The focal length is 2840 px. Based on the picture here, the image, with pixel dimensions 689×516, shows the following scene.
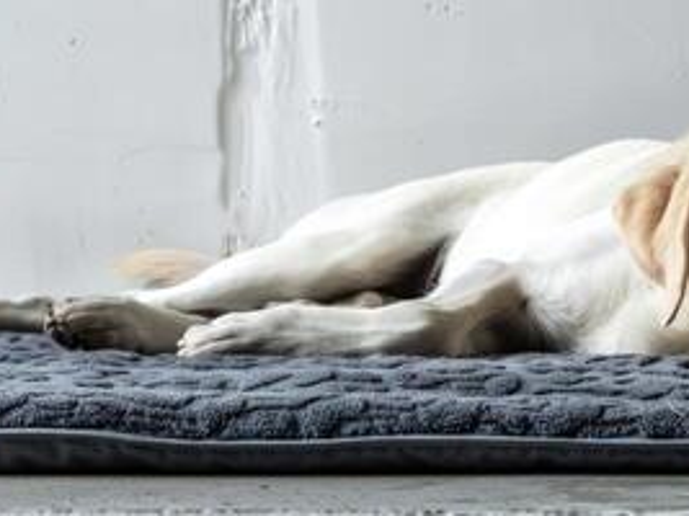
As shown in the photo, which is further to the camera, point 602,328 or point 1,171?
point 1,171

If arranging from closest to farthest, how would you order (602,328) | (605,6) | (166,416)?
(166,416)
(602,328)
(605,6)

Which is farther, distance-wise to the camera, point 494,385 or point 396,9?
point 396,9

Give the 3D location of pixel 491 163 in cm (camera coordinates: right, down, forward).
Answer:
(24, -16, 471)

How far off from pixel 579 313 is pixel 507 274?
0.13m

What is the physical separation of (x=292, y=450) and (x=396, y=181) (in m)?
2.05

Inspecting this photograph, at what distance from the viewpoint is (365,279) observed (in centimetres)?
406

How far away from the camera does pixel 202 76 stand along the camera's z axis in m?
4.77

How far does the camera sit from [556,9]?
15.2 ft

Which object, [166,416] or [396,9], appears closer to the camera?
[166,416]

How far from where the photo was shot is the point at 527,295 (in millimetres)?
3715

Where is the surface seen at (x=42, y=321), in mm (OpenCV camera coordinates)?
(-420, 88, 3985)

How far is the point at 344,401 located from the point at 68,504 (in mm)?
382

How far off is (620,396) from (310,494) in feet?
1.54

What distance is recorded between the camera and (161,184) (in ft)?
15.8

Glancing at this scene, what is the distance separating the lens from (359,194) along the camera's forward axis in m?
4.68

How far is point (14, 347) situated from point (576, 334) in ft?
2.37

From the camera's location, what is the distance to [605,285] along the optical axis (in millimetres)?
3645

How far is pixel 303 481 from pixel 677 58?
6.93 ft

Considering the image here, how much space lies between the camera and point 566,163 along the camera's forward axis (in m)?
4.11

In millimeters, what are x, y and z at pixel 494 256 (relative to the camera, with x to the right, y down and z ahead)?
(202, -2, 3831)

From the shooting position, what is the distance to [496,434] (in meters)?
2.70

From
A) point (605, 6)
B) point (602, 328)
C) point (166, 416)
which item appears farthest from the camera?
point (605, 6)
